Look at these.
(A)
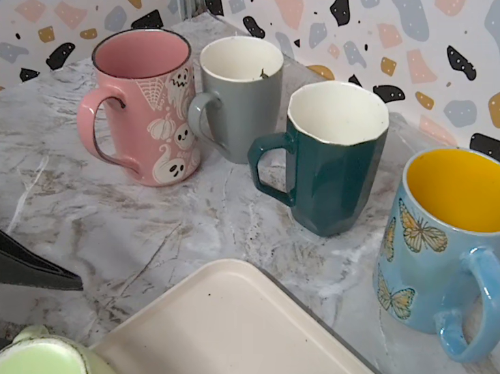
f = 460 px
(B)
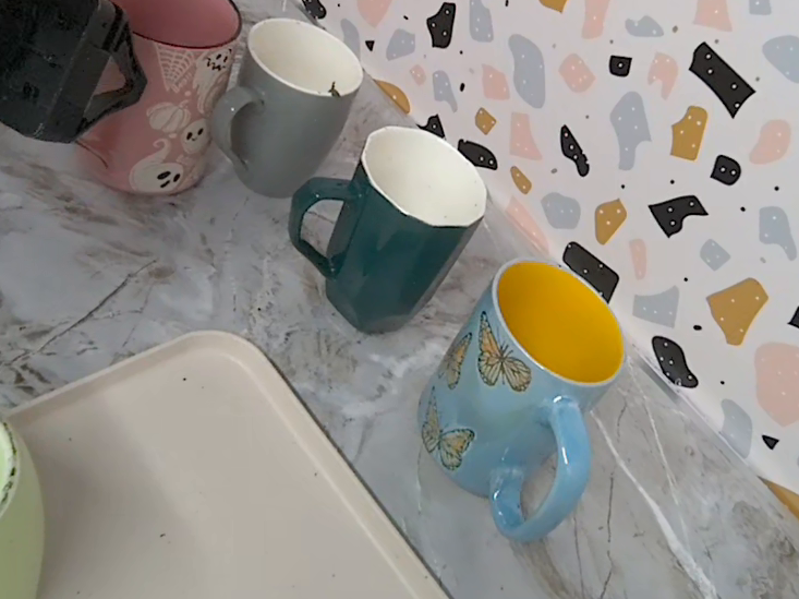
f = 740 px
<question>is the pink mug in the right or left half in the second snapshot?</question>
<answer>Left.</answer>
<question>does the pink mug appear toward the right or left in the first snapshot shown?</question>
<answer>Left.</answer>
